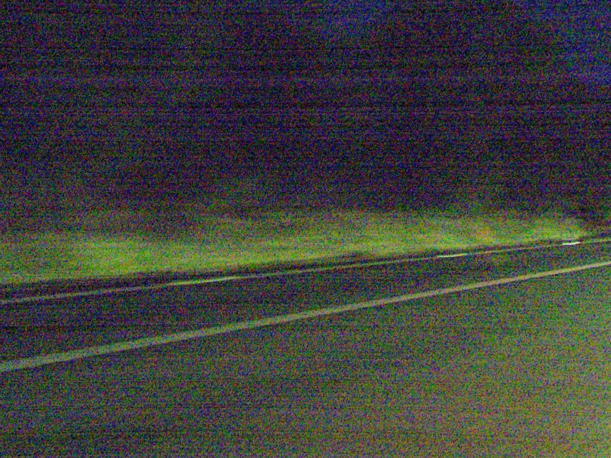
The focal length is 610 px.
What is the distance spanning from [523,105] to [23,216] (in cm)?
3332

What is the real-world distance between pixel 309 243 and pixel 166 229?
5166mm

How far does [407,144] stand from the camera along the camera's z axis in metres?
29.1

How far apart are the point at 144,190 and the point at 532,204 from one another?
2790 centimetres

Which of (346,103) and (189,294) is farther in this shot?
(346,103)

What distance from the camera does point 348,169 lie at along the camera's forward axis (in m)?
25.9

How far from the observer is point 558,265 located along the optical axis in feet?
53.8

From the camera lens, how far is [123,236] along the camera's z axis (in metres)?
15.6

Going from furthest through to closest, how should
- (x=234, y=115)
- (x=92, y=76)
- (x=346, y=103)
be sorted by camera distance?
(x=234, y=115) > (x=346, y=103) > (x=92, y=76)

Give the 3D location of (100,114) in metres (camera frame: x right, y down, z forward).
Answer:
(-4.92, -2.63, 14.12)

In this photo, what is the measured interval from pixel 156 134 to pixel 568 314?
13155 millimetres

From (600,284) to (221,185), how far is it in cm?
1142

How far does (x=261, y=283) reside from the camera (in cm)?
1161

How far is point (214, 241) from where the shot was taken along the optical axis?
17590 millimetres

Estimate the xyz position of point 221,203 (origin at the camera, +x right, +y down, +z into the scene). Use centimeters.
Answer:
(-284, -80, 2023)

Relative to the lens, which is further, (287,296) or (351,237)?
(351,237)

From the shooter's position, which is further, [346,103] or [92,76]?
[346,103]

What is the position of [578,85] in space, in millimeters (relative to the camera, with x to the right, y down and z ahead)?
(20986, -10858, 50692)

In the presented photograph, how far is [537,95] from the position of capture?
39.3m

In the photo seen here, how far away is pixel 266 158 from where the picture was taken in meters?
23.3

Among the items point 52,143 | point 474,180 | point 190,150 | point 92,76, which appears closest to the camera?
point 52,143

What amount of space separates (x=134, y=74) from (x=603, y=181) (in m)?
37.5

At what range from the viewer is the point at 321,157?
26.4 metres
